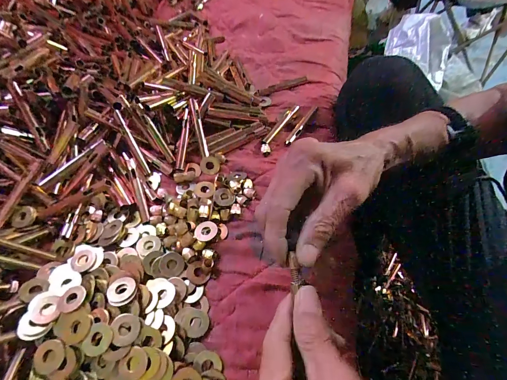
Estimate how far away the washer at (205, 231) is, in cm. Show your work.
Edge pixels: (194, 231), (218, 231)
Physical size ≈ 2.6 cm
Apparent size = 218 - 194 = 24 px
Focal length ≈ 280 px
Distance = focal length · physical size / apparent size = 280 · 2.6 / 24 = 30.3 cm
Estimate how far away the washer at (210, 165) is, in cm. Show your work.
Edge pixels: (199, 165), (220, 165)
Physical size ≈ 2.7 cm
Apparent size = 220 - 199 = 21 px
Distance = focal length · physical size / apparent size = 280 · 2.7 / 21 = 36.0 cm
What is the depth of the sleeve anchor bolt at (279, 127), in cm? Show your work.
Edge pixels: (296, 105), (263, 154)
Physical size ≈ 8.2 cm
Apparent size = √((296 - 263)² + (154 - 105)²) = 59 px
Distance = focal length · physical size / apparent size = 280 · 8.2 / 59 = 38.9 cm
